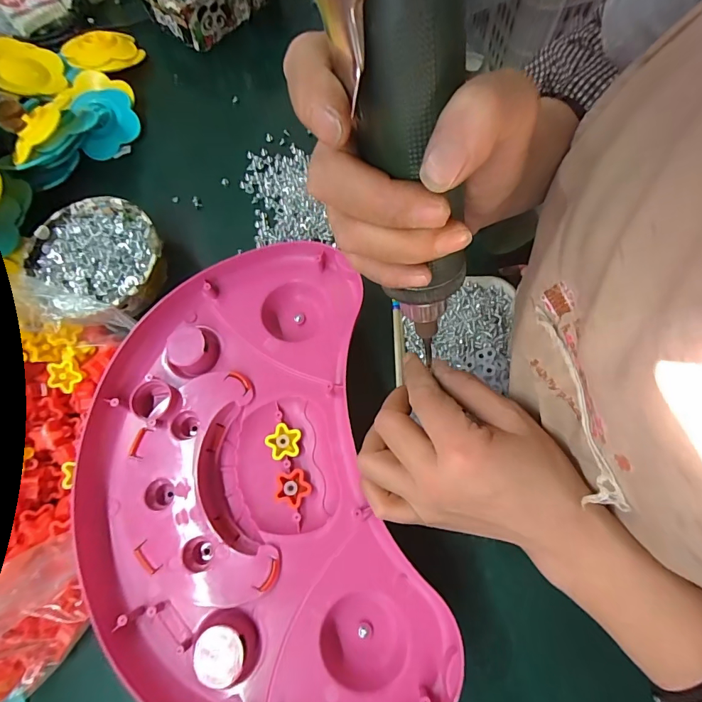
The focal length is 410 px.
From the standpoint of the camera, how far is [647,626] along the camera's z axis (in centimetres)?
21.5

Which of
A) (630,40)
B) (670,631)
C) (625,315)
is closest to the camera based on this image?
(625,315)

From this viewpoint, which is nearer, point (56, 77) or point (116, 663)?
point (116, 663)

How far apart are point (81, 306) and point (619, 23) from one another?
16.51 inches

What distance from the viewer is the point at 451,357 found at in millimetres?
331

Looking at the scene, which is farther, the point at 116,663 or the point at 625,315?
the point at 116,663

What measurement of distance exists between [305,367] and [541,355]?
16.9 centimetres

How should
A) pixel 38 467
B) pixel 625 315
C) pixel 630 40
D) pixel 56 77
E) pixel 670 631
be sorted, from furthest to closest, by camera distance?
pixel 56 77 > pixel 38 467 > pixel 630 40 > pixel 670 631 > pixel 625 315

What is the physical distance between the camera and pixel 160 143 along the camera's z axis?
1.443 ft

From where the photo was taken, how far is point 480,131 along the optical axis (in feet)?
0.438

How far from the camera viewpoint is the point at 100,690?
0.287 m

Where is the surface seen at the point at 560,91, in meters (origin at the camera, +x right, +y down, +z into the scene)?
(0.132, -0.163, 0.257)

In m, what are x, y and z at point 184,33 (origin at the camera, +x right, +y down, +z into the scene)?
(-0.196, -0.372, 0.481)

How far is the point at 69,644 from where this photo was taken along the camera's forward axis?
27.7 cm

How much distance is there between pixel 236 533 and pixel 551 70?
384 millimetres

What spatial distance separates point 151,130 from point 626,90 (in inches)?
17.70

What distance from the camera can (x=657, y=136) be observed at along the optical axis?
0.499 feet

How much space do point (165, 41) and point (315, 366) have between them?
46.8 centimetres

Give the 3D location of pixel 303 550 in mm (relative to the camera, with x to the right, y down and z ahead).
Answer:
(-32, 135, 278)

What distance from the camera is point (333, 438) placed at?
0.306 m

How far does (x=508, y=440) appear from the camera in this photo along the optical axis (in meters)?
0.223

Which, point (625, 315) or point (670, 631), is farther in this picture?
point (670, 631)

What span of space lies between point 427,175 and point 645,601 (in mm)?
241
